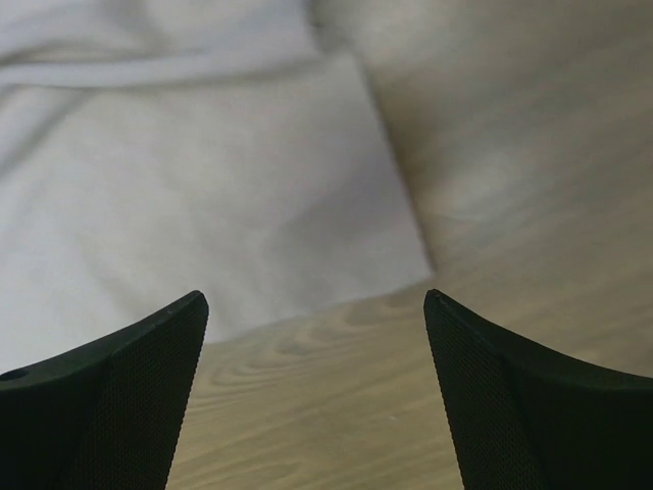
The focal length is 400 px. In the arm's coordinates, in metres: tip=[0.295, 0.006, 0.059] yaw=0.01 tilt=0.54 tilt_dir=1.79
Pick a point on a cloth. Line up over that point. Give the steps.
Cloth: at (187, 150)
Spot straight below the gripper: (328, 257)
Offset right in the image ~ -0.063 m
Offset up in the image ~ 0.050 m
Image right, in the arm's axes = (cos(yaw), sin(yaw)) = (cos(0.01), sin(0.01)) = (1.000, 0.010)
Image up, in the arm's axes = (-sin(yaw), cos(yaw)) = (-0.010, 1.000)
Move = offset right * image right + offset up * image up = -0.063 * (1.000, 0.010) + 0.050 * (-0.010, 1.000) = (-0.064, 0.049) m
Goal = tip + move = (0.295, 0.006) + (-0.064, 0.049) = (0.231, 0.055) m
Distance to move = sqrt((-0.064)**2 + 0.049**2) = 0.081 m
Lined up before the move (within 0.02 m)? 0.081 >= 0.02, so no
